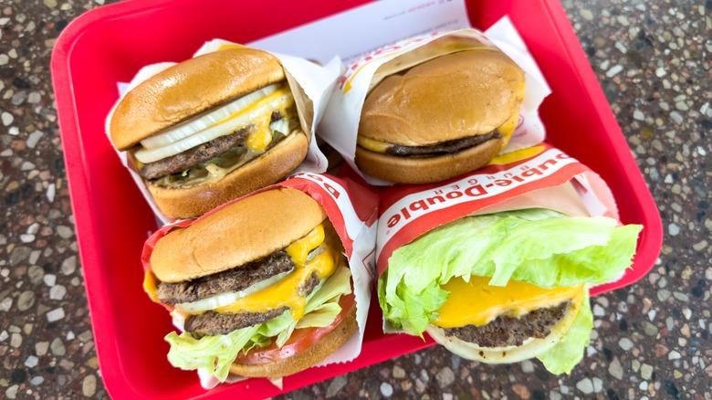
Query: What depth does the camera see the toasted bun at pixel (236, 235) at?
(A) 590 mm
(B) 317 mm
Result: B
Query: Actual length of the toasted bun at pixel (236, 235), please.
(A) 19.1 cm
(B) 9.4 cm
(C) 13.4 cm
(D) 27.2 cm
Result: B
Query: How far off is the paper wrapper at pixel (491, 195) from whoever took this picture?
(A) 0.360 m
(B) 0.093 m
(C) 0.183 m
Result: A
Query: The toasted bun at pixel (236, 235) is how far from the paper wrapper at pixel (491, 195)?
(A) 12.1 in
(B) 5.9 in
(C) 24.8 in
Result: B
